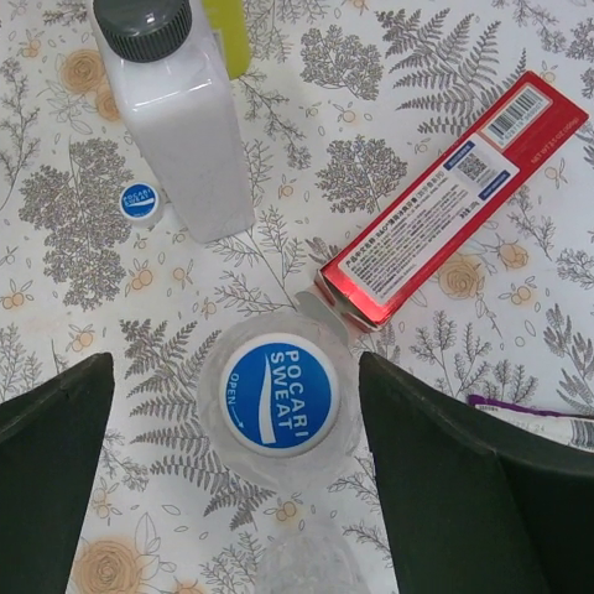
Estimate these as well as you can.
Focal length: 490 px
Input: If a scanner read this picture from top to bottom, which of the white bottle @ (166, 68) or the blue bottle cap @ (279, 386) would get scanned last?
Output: The blue bottle cap.
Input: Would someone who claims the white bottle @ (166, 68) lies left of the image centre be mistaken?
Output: No.
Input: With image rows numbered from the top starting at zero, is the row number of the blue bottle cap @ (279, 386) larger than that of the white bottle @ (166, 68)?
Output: Yes.
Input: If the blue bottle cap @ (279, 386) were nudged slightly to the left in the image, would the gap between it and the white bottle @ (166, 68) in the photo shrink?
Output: Yes.
